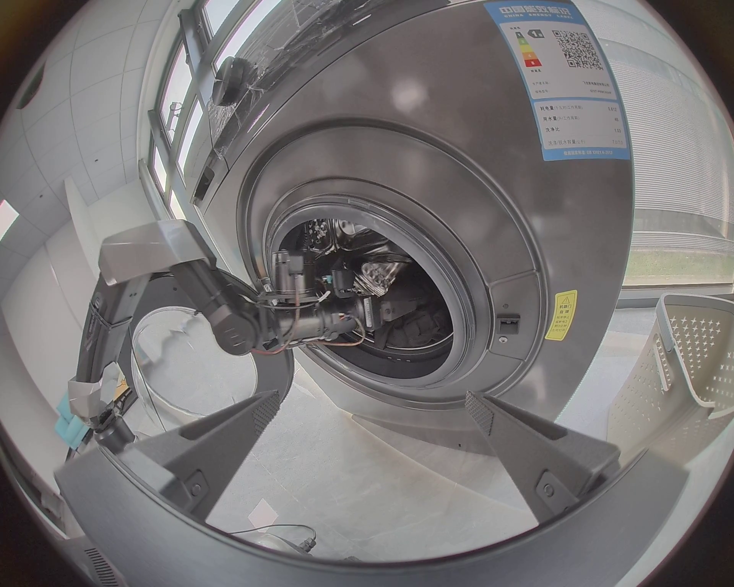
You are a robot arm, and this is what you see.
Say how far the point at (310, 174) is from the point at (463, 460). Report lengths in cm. It comes to 64.5 centimeters.
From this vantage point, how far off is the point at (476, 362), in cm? Looks like 20.8 centimeters.
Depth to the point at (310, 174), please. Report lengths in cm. 16.9 centimeters from the camera.
